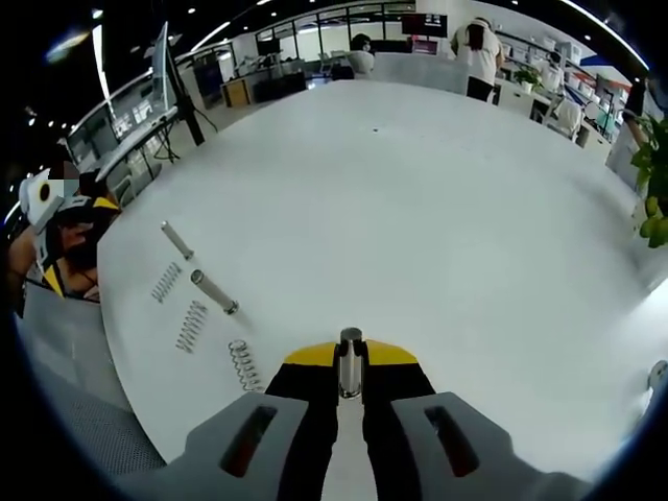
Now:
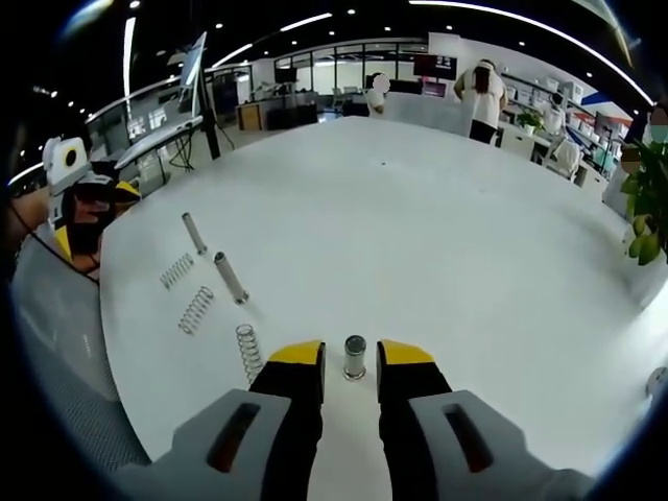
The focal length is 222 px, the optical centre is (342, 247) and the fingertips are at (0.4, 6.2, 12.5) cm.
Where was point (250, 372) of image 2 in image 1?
[249, 388]
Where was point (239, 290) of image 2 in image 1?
[227, 301]
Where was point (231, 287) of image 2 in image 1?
[218, 300]
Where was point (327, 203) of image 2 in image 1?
[316, 183]
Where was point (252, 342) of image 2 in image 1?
[246, 357]
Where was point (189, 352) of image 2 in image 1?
[189, 370]
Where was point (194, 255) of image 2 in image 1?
[181, 262]
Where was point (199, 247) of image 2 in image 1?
[185, 253]
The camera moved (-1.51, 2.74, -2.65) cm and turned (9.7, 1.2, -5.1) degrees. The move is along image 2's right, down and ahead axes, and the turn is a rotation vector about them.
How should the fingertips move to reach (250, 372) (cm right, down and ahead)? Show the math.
In image 1: (249, 388)
Lens distortion: too large to triangulate
Estimated depth ≈ 14.4 cm
Right of the camera ≈ -7.3 cm
Down from the camera ≈ 9.9 cm
Offset = (right, down, depth) - fingertips = (-7.3, 9.9, 14.4) - (0.4, 6.2, 12.5) = (-7.7, 3.7, 1.9) cm
Is that point where the fingertips would close? no
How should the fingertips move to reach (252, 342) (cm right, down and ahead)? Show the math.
In image 1: (246, 357)
Lens distortion: too large to triangulate
Estimated depth ≈ 16.4 cm
Right of the camera ≈ -7.7 cm
Down from the camera ≈ 8.1 cm
Offset = (right, down, depth) - fingertips = (-7.7, 8.1, 16.4) - (0.4, 6.2, 12.5) = (-8.1, 1.9, 3.9) cm
Is that point where the fingertips would close? no
